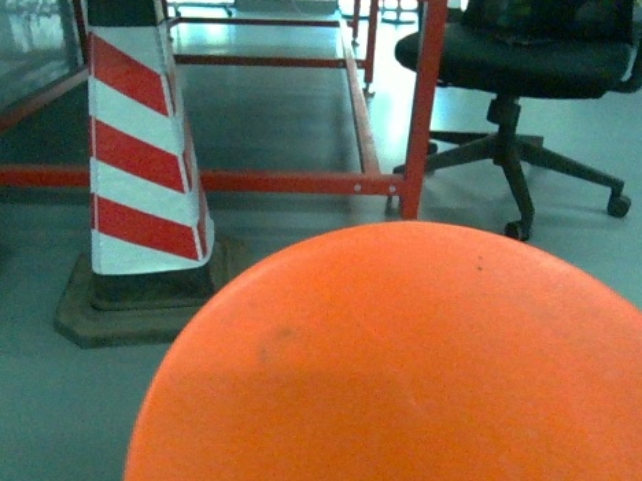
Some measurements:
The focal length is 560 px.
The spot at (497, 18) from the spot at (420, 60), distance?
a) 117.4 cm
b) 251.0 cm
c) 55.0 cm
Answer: c)
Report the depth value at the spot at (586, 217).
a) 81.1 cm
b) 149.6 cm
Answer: b)
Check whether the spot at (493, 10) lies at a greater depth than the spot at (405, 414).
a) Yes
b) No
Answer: a)
